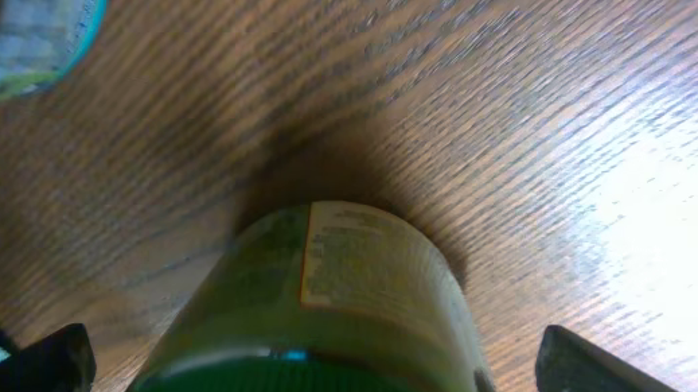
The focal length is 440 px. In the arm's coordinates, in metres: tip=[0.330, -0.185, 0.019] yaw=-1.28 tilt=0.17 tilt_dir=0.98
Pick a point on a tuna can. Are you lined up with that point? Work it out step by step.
Tuna can: at (0, 6)
Where the gripper would land: (327, 285)
Gap right in the image ≈ -0.055 m
Gap up in the image ≈ 0.070 m
Image right, in the arm's axes = (cos(yaw), sin(yaw)) = (cos(-1.28), sin(-1.28)) = (0.287, -0.958)
Image up, in the arm's axes = (-sin(yaw), cos(yaw)) = (0.958, 0.287)
Move = gap right × image right + gap up × image up = -0.055 × (0.287, -0.958) + 0.070 × (0.958, 0.287) = (0.051, 0.073) m
New position = tip + move = (0.330, -0.185) + (0.051, 0.073) = (0.381, -0.112) m
Distance to move = √(0.051² + 0.073²) = 0.089 m
Lined up (within 0.02 m)? 0.089 ≥ 0.02, so no
